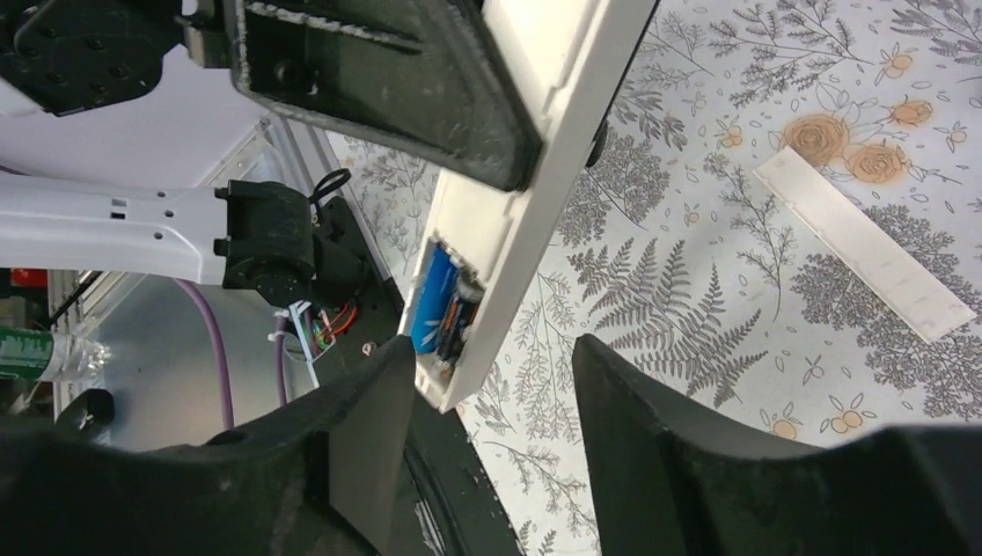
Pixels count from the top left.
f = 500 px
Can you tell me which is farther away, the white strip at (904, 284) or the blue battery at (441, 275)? white strip
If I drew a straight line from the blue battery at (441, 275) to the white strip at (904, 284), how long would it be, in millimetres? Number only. 301
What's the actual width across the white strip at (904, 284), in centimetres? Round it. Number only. 3
